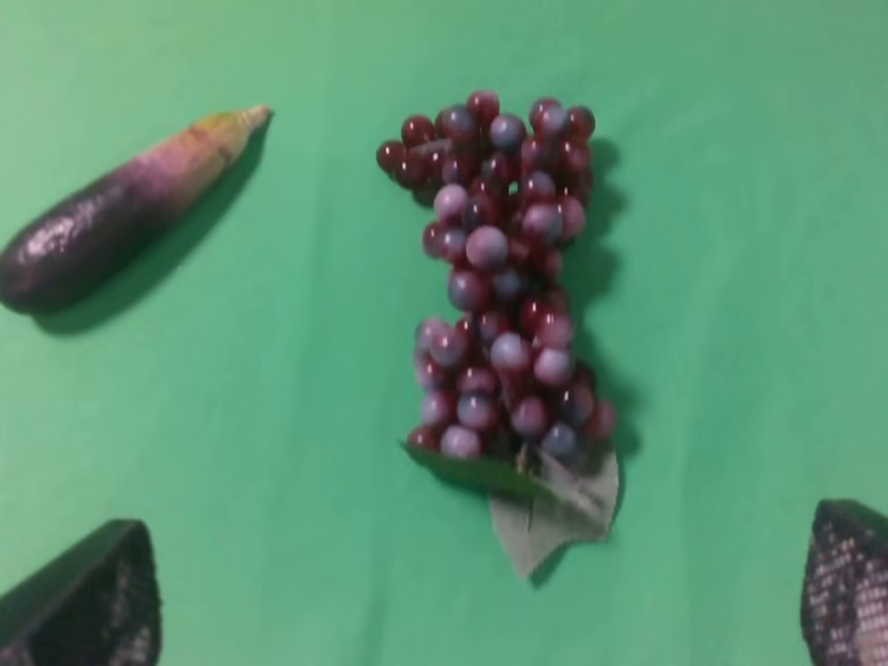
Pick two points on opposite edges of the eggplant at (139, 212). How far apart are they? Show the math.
Real span ≈ 4.0 cm
Edge pixels: (111, 171), (157, 238)
Apparent span = √((157 - 111)² + (238 - 171)²) = 81 px
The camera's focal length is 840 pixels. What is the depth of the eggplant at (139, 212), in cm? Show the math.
Depth = focal length · real span / apparent span = 840 · 4.0 / 81 = 41.5 cm
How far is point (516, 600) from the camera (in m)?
0.375
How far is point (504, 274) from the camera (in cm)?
37.3
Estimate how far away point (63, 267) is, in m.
0.419
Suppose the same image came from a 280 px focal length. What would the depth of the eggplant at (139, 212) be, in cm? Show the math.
Depth = focal length · real span / apparent span = 280 · 4.0 / 81 = 13.8 cm
